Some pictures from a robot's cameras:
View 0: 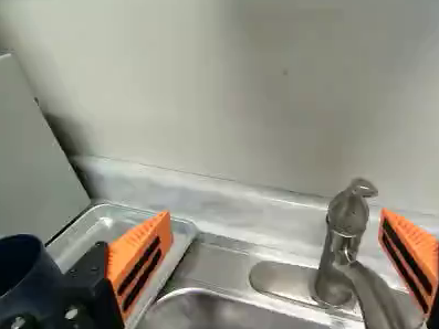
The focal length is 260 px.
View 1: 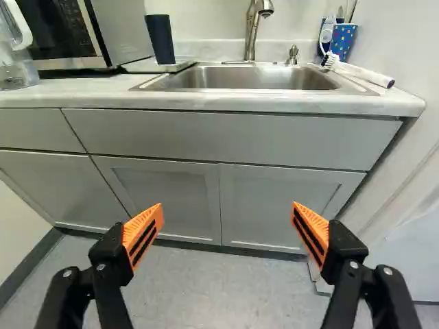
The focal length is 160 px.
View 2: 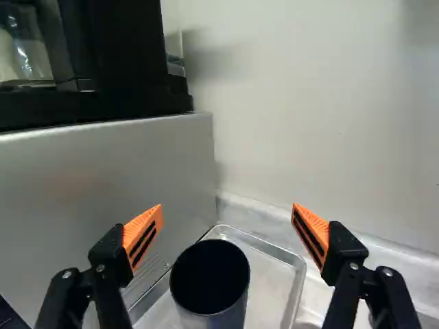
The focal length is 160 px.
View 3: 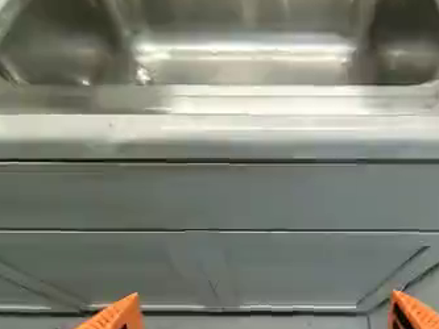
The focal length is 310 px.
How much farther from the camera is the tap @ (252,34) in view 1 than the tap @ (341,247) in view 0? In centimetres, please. 46.2 cm.
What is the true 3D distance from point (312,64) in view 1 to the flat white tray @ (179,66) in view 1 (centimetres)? Approx. 61.8 cm.
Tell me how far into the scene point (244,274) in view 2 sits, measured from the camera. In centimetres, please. Approx. 19.6 cm.
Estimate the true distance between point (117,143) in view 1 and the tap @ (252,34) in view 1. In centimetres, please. Approx. 76.3 cm.
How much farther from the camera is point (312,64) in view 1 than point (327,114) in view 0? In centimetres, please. 43.4 cm.
